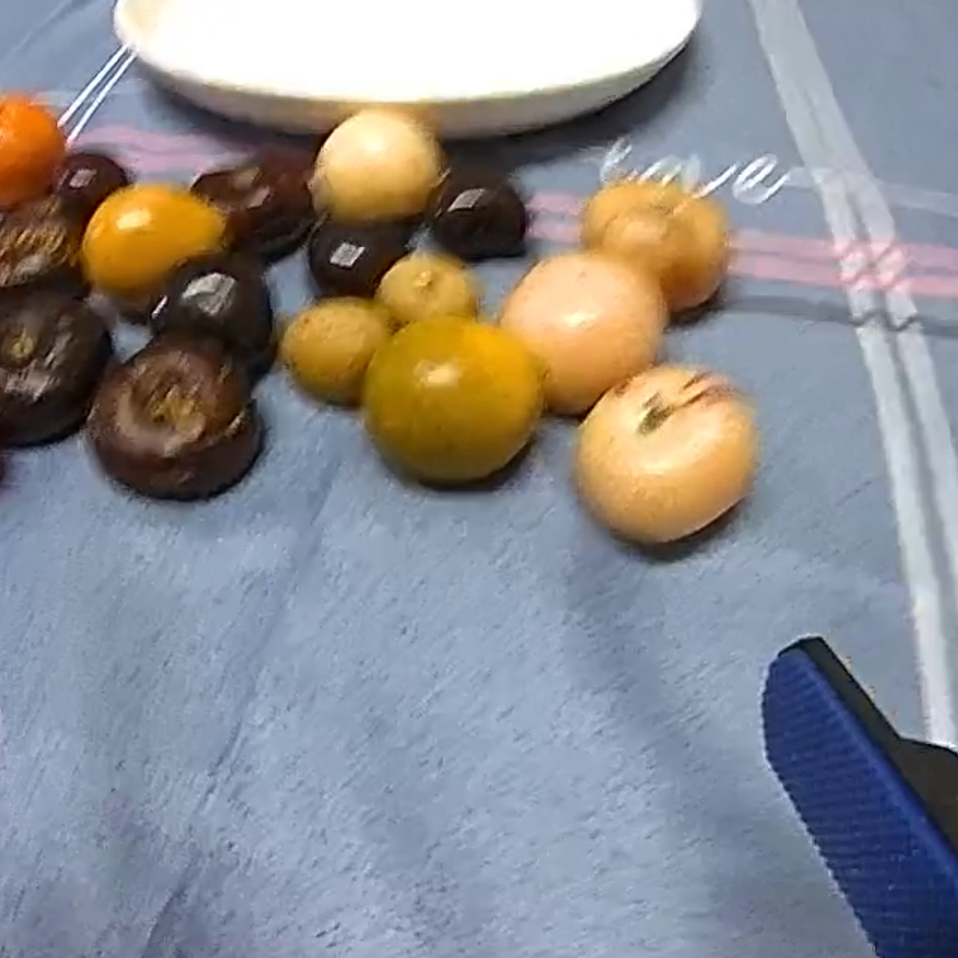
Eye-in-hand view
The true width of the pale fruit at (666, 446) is 4.1 cm.
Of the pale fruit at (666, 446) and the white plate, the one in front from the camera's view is the pale fruit.
